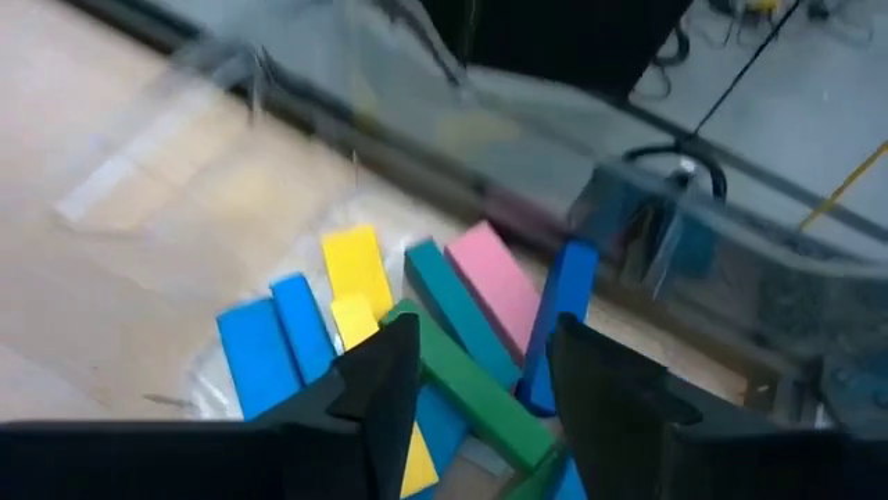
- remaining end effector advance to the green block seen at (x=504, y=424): 42 mm.
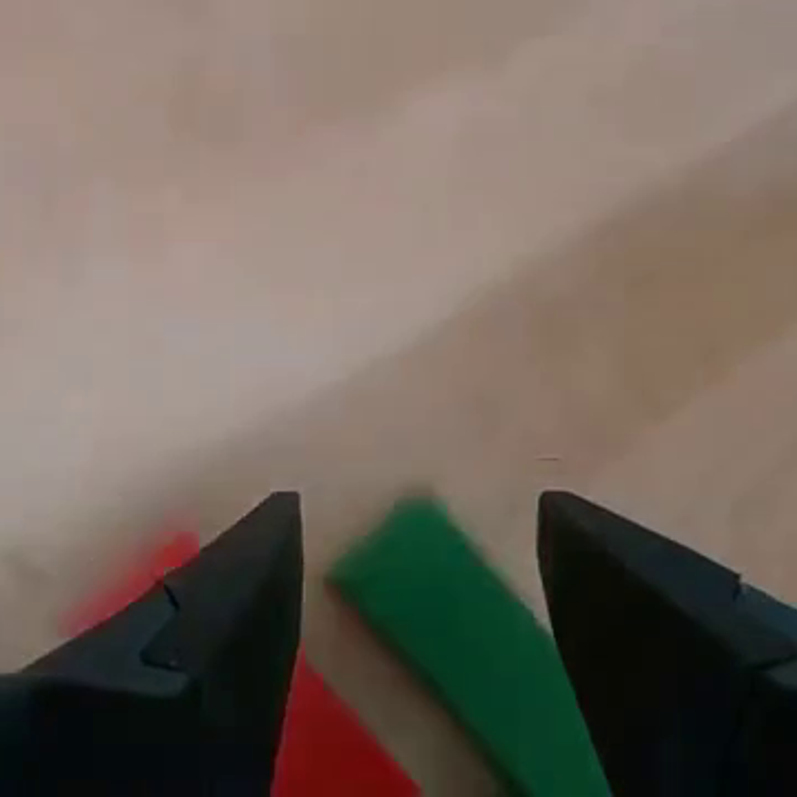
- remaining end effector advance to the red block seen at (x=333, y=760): 11 mm.
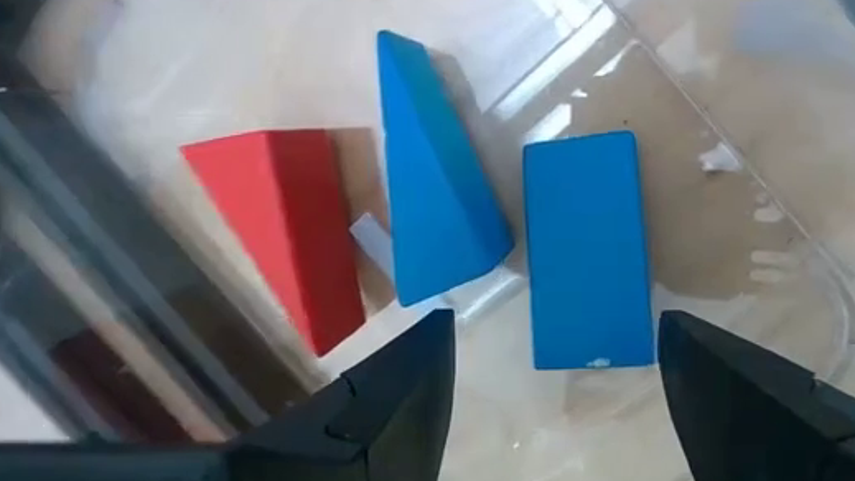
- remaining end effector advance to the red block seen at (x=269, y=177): 33 mm.
